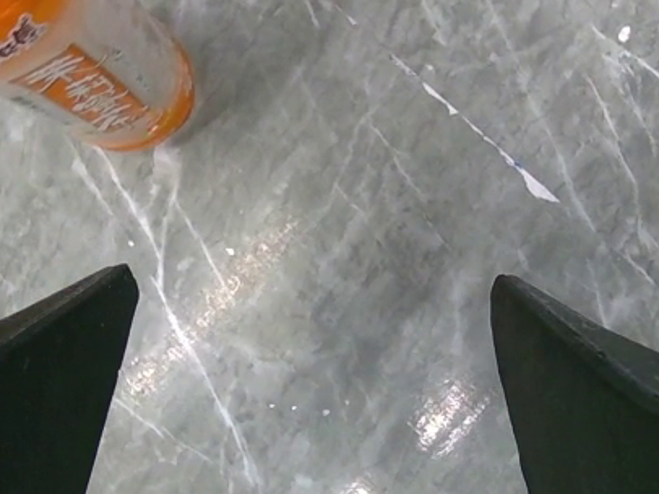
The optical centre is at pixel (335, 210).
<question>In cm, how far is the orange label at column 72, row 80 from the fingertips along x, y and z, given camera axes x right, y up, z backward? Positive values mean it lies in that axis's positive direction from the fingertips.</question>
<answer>(-7.8, 5.9, -5.2)</answer>
